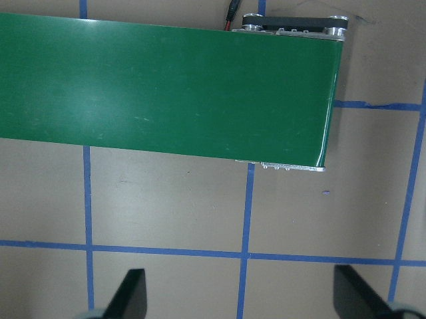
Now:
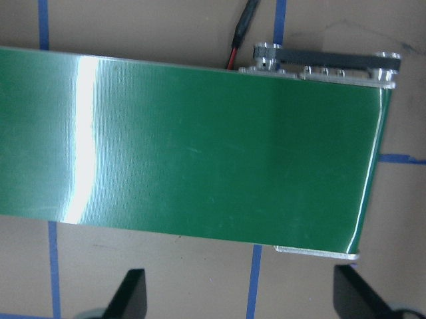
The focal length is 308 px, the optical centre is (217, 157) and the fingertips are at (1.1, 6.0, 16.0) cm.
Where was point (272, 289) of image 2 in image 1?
[263, 213]
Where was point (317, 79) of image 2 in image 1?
[288, 34]
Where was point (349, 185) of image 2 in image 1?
[314, 113]
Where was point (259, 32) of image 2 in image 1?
[247, 8]
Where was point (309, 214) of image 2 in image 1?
[285, 136]
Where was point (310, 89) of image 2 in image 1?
[281, 41]
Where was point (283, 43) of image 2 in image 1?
[265, 15]
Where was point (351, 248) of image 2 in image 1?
[319, 162]
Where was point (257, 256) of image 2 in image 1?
[250, 185]
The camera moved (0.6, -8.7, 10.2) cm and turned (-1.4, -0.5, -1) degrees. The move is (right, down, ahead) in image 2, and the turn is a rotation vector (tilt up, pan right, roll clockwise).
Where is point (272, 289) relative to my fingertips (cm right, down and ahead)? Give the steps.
In image 1: (263, 213)
Lens distortion: small
Corrected for the turn = (263, 213) rotated by (1.4, 0.5, 1) degrees = (265, 206)
Disparity in y = 206 - 289 = -83 px
Pixels from centre = 206 - 157 = 49 px
Depth = (focal length * move down - pixels from centre * move ahead) / disparity = (308 * (-8.7) - 49 * 10.2) / (-83) = (-2679.6 - 499.8) / (-83) = -3179.4 / (-83) = 38.3 cm
Right of the camera = (x - centre x) * depth / focal length = (272 - 217) * 38.3 / 308 = 6.8 cm
Down from the camera = (y - centre y) * depth / focal length = (289 - 157) * 38.3 / 308 = 16.4 cm
Offset = (right, down, depth) - fingertips = (6.8, 16.4, 38.3) - (1.1, 6.0, 16.0) = (5.7, 10.4, 22.3) cm
Between the fingers? no
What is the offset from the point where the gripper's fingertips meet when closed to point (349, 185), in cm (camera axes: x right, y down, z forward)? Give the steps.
In image 1: (314, 113)
Lens distortion: small
Corrected for the turn = (314, 113) rotated by (1.4, 0.5, 1) degrees = (318, 107)
Disparity in y = 107 - 185 = -78 px
Pixels from centre = 107 - 157 = -50 px
Depth = (focal length * move down - pixels from centre * move ahead) / disparity = (308 * (-8.7) - (-50) * 10.2) / (-78) = (-2679.6 - (-510)) / (-78) = -2169.6 / (-78) = 27.8 cm
Right of the camera = (x - centre x) * depth / focal length = (349 - 217) * 27.8 / 308 = 11.9 cm
Down from the camera = (y - centre y) * depth / focal length = (185 - 157) * 27.8 / 308 = 2.5 cm
Offset = (right, down, depth) - fingertips = (11.9, 2.5, 27.8) - (1.1, 6.0, 16.0) = (10.8, -3.5, 11.8) cm
Between the fingers? no
